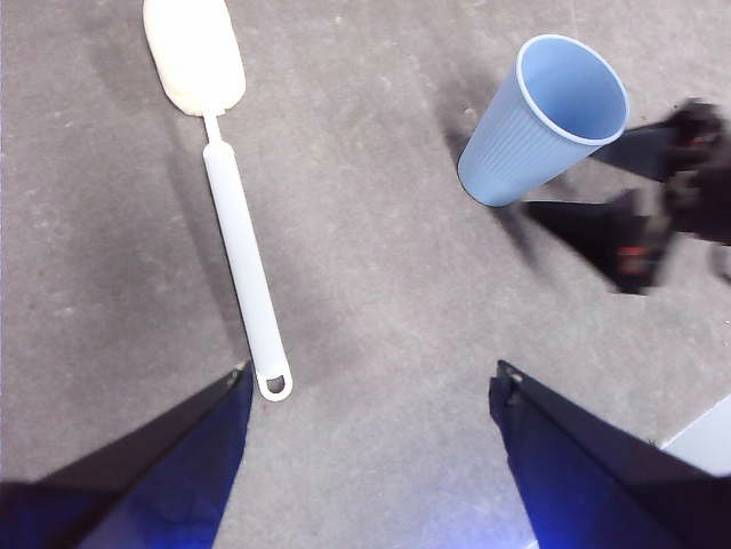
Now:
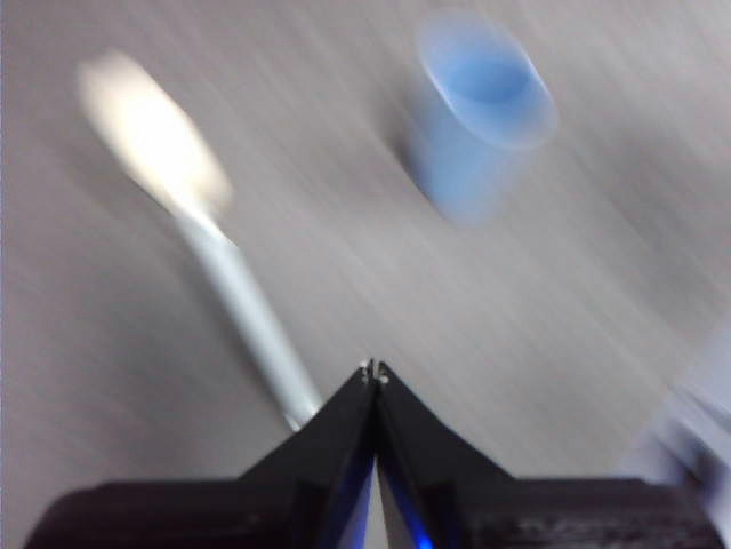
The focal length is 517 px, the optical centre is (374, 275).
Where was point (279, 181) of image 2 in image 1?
[304, 105]
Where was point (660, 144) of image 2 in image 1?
hidden
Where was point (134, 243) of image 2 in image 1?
[128, 129]
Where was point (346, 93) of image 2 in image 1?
[399, 28]
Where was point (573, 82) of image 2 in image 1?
[635, 88]
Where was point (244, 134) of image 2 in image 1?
[278, 41]
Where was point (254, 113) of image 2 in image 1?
[294, 20]
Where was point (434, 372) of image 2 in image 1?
[420, 356]
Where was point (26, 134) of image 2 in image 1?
out of view
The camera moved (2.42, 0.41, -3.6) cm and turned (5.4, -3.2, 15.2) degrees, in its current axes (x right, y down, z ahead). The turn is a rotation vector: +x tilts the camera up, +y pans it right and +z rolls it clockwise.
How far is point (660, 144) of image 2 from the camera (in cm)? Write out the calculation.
In image 1: hidden, so can't triangulate
Depth ≈ 53.3 cm
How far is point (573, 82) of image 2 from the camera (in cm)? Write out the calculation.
In image 1: (635, 88)
Lens distortion: small
Without the rotation = (635, 88) rotated by (-5.4, 3.2, -15.2) degrees = (610, 72)
Disparity in x = 610 − 573 = 37 px
Pixels from centre = 610 − 374 = 236 px
Depth = (focal length × move right − pixels from centre × move ahead) / disparity = (517 × 2.42 − 236 × (-3.6)) / 37 = (1251.14 − (-849.6)) / 37 = 2100.74 / 37 = 56.8 cm
